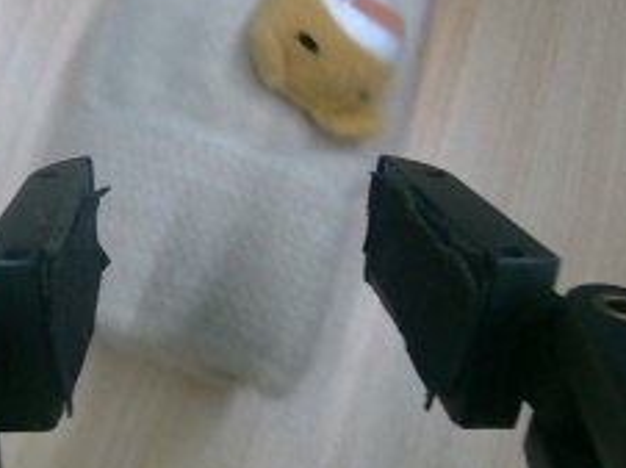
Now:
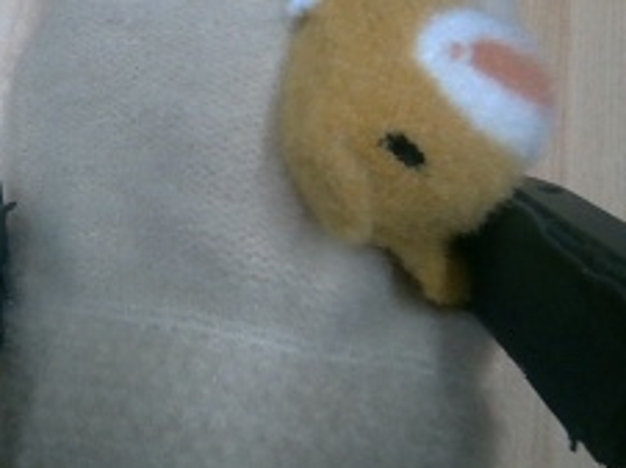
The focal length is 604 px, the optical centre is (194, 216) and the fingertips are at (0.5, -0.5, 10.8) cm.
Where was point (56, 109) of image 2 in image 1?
[133, 10]
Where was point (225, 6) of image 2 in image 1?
out of view
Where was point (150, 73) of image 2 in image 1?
out of view
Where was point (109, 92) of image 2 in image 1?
[165, 5]
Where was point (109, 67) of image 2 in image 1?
out of view
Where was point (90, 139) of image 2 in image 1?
[149, 28]
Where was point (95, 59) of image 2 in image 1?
out of view
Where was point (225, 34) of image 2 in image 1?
out of view
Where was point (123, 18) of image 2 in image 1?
out of view
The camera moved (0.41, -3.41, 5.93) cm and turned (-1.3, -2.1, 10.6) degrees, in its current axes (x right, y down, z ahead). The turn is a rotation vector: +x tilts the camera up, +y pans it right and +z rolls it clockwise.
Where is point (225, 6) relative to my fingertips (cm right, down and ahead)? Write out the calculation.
Same point in image 1: out of view, so can't triangulate
Depth by eye ≈ 10.3 cm
Right of the camera = (x − centre x) × depth / focal length = (225 − 194) × 10.3 / 604 = 0.5 cm
Down from the camera = (y − centre y) × depth / focal length = (6 − 216) × 10.3 / 604 = -3.6 cm
From the fingertips = (right, down, depth) − fingertips = (0.5, -3.6, 10.3) − (0.5, -0.5, 10.8) = (0.0, -3.1, -0.5) cm
Between the fingers? no
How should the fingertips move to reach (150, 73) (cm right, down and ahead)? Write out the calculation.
Same point in image 1: out of view, so can't triangulate
Depth by eye ≈ 10.1 cm
Right of the camera = (x − centre x) × depth / focal length = (150 − 194) × 10.1 / 604 = -0.7 cm
Down from the camera = (y − centre y) × depth / focal length = (73 − 216) × 10.1 / 604 = -2.4 cm
From the fingertips = (right, down, depth) − fingertips = (-0.7, -2.4, 10.1) − (0.5, -0.5, 10.8) = (-1.2, -1.9, -0.7) cm
Between the fingers? no
